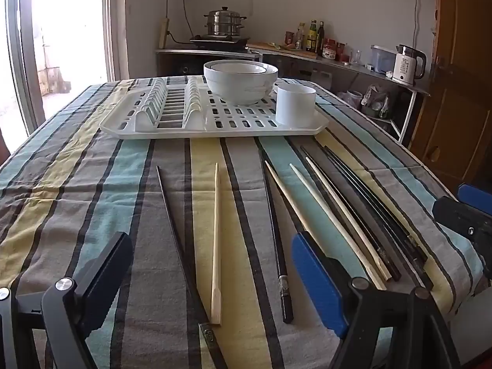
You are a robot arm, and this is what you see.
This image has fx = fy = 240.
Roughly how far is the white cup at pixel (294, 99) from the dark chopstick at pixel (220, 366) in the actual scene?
36.3 centimetres
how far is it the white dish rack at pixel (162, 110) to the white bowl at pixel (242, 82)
16.1 centimetres
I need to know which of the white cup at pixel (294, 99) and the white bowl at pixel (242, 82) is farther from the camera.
the white bowl
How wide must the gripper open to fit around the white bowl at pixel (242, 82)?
13.2 centimetres
